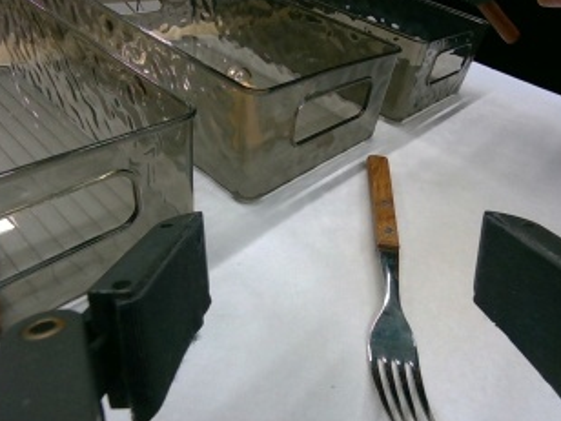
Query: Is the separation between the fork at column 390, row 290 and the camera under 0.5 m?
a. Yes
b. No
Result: a
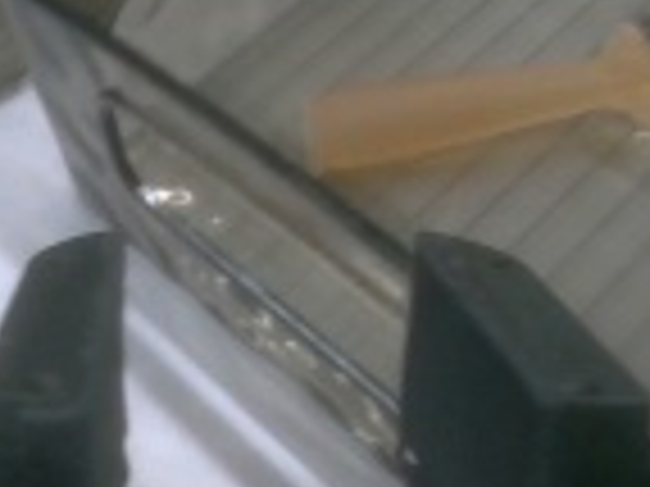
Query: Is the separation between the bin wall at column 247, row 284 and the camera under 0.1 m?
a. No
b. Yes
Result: a
